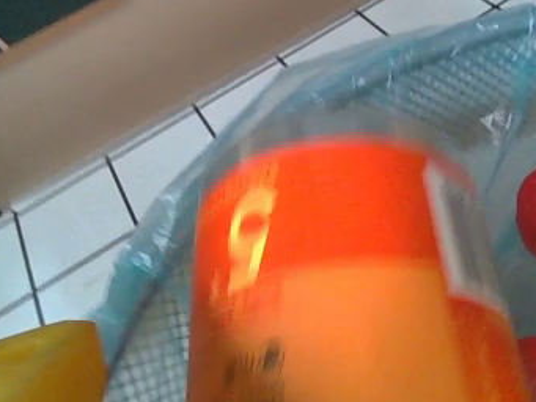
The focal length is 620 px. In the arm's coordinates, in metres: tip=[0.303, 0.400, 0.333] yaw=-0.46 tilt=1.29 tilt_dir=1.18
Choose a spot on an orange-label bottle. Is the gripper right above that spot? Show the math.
Orange-label bottle: pixel (352, 365)
Where the gripper would land: (323, 348)
Gap right in the image ≈ 0.006 m
Gap up in the image ≈ -0.006 m
Image right, in the arm's axes = (cos(yaw), sin(yaw)) = (cos(-0.46), sin(-0.46)) = (0.896, -0.444)
Image up, in the arm's axes = (-sin(yaw), cos(yaw)) = (0.444, 0.896)
Move = gap right × image right + gap up × image up = 0.006 × (0.896, -0.444) + (-0.006) × (0.444, 0.896) = (0.003, -0.008) m
Target = tip + move = (0.303, 0.400) + (0.003, -0.008) = (0.306, 0.392) m
Length of the move = √(0.003² + (-0.008)²) = 0.009 m
Lined up (within 0.02 m)? 0.009 < 0.02, so yes
